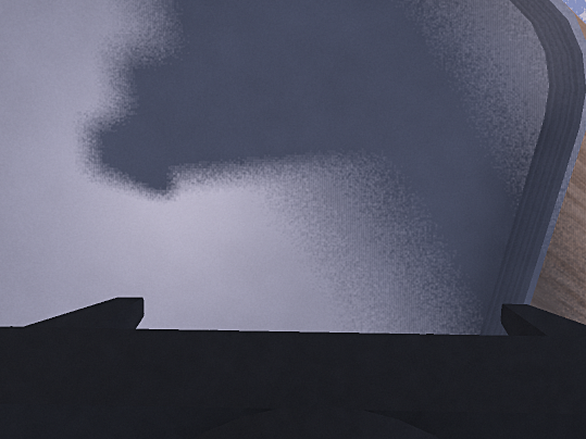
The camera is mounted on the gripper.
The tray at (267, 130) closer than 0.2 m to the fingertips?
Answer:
yep
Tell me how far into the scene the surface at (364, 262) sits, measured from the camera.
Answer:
0.205 m
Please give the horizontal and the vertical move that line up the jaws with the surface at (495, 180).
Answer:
0.068 m to the right and 0.022 m up
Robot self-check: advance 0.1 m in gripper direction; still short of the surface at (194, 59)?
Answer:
nope
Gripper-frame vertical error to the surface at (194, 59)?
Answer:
0.066 m up
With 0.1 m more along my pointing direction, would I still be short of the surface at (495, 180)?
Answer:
nope
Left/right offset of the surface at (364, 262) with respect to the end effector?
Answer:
0.016 m to the right
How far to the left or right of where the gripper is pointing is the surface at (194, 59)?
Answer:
0.043 m to the left
